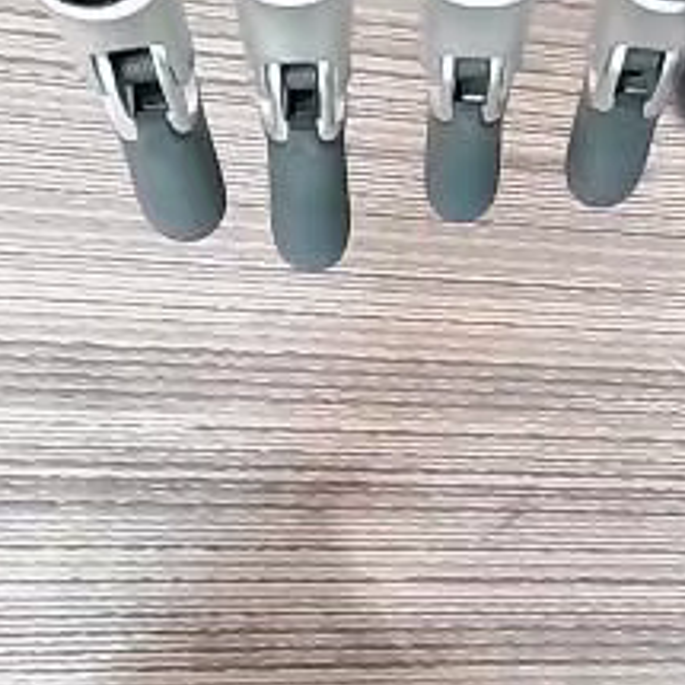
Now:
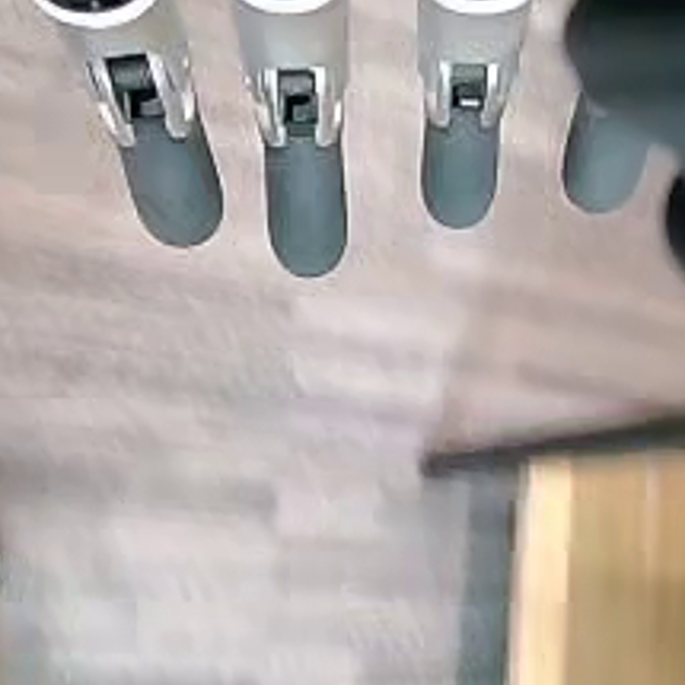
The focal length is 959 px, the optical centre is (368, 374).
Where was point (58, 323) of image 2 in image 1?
[496, 449]
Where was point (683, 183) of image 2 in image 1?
on the gripper
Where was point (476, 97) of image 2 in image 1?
on the gripper
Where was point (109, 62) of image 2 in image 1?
on the gripper
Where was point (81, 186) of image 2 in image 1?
[491, 287]
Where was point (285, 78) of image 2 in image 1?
on the gripper
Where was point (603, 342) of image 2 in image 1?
out of view
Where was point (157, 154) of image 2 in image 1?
moved
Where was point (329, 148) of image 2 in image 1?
moved
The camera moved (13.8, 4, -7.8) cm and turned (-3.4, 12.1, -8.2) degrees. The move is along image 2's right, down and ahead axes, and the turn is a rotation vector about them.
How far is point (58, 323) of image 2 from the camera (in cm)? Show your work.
In image 1: (496, 449)
Lens distortion: small
With the camera's turn undone = (496, 449) rotated by (3.4, -12.1, 8.2) degrees = (285, 395)
Disparity in x = 285 - 58 = 227 px
Pixels from centre = 285 - 368 = -83 px
Depth = (focal length × move right - pixels from centre × move ahead) / disparity = (959 × 13.8 - (-83) × (-7.8)) / 227 = (13234.2 - 647.4) / 227 = 12586.8 / 227 = 55.4 cm
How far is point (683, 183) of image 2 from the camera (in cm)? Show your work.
In image 1: it moves with the camera, so can't triangulate
Depth ≈ 6.1 cm
